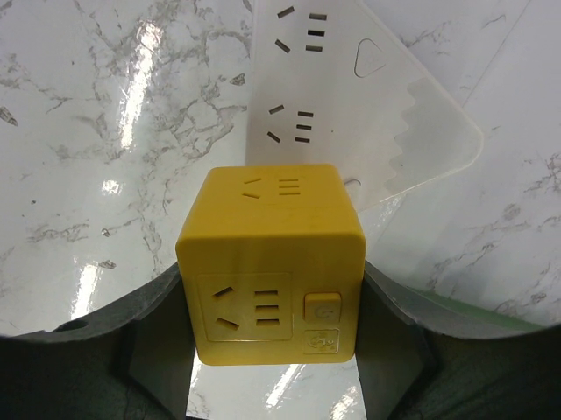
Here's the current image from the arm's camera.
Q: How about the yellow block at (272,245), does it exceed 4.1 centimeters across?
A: yes
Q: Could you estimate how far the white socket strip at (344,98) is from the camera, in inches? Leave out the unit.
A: 7.7
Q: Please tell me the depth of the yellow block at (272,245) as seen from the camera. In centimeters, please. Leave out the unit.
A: 10.4
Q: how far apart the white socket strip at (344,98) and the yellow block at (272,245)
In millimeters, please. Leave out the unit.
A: 124
